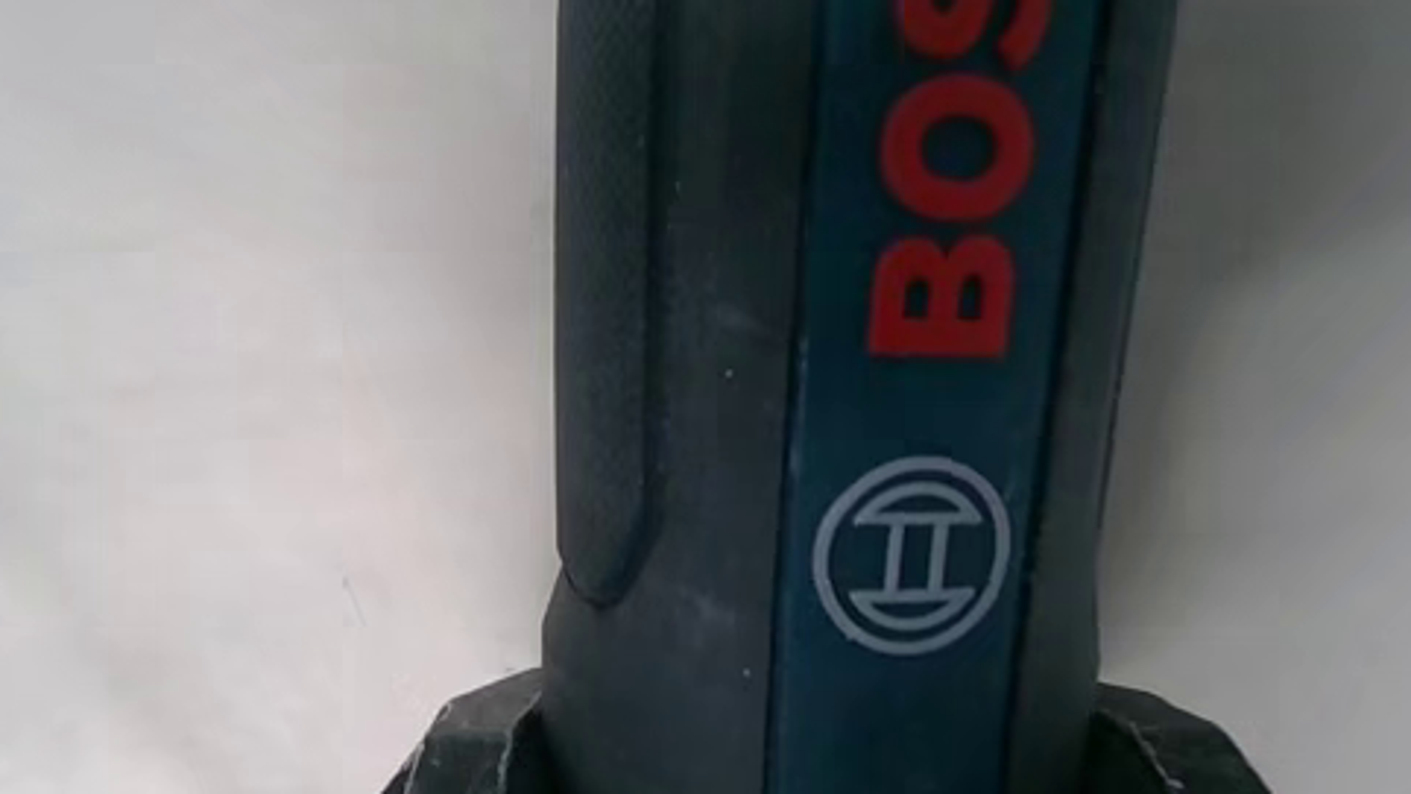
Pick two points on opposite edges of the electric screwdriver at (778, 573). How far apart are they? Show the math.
Actual size ~ 3.2 cm
Endpoints: (564, 569), (1094, 581)
Size in the image = sqrt((1094 - 564)**2 + (581 - 569)**2) = 530 px
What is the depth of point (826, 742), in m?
0.07
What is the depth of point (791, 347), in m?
0.06
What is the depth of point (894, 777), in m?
0.07
